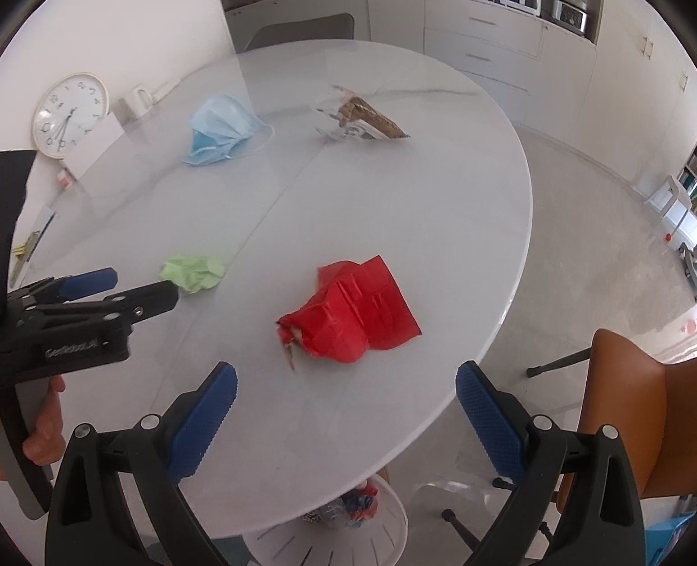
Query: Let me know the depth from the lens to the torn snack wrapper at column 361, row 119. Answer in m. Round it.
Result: Around 0.25 metres
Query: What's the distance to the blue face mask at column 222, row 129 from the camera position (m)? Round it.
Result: Around 0.30 metres
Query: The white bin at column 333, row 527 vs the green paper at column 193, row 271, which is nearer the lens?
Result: The green paper
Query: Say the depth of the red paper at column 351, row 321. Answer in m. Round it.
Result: Around 0.16 metres
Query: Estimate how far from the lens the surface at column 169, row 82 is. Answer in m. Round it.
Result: Around 0.59 metres
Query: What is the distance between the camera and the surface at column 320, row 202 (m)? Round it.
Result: Around 0.25 metres
